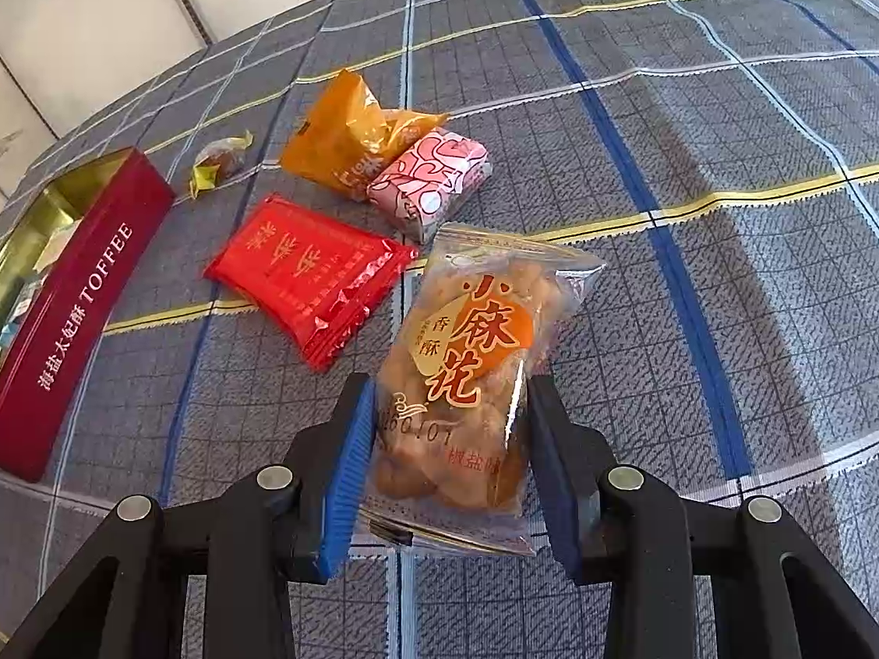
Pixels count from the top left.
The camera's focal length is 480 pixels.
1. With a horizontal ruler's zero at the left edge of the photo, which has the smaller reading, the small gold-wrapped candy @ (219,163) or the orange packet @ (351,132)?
the small gold-wrapped candy
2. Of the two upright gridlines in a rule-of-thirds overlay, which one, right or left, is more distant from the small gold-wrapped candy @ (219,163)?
right
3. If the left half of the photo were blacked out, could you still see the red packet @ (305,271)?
no
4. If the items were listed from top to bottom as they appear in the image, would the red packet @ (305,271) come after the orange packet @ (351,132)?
yes
